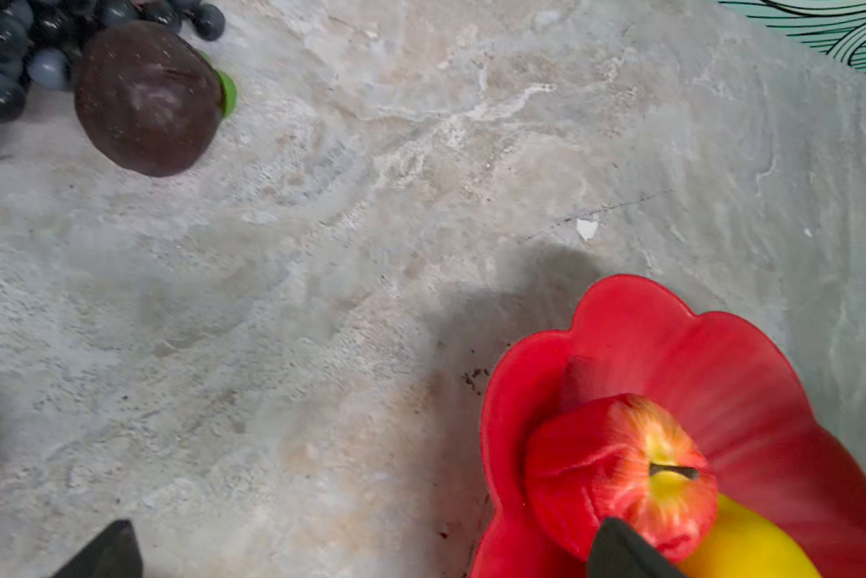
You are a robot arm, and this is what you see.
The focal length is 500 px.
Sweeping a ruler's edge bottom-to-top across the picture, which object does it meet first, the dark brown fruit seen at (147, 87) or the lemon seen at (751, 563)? the lemon
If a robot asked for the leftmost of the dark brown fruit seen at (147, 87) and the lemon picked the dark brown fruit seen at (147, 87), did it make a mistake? no
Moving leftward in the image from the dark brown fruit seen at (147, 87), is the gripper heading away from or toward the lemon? away from
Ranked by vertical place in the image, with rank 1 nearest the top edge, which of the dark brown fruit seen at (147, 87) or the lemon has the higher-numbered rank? the lemon
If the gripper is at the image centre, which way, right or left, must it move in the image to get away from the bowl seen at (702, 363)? left
